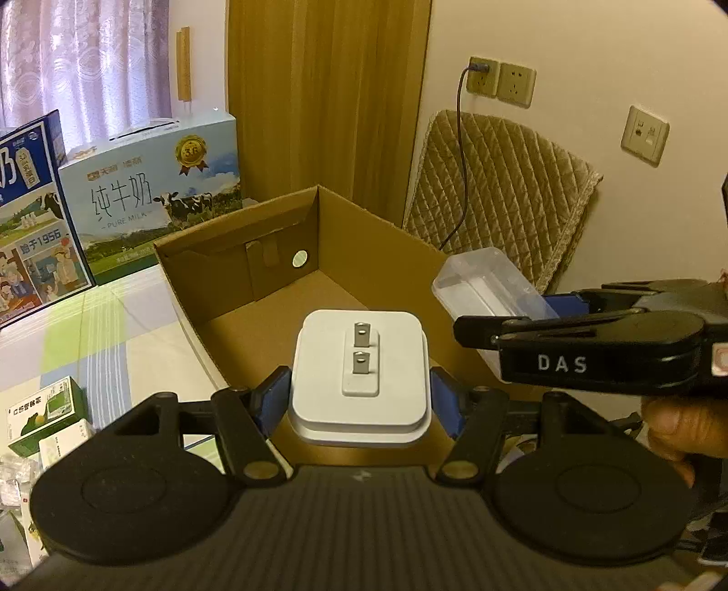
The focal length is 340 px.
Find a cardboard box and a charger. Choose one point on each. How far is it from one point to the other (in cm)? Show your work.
Cardboard box: pixel (241, 317), depth ≈ 40.0 cm
Charger: pixel (360, 382), depth ≈ 13.3 cm
Difference across the image ≈ 14.8 cm
Depth difference = 40.0 - 13.3 = 26.7 cm
Distance = √(difference across the image² + depth difference²) = √(14.8² + 26.7²) = 30.5 cm
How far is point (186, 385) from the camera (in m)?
0.32
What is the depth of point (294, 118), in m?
0.62
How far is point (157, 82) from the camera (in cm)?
92.8
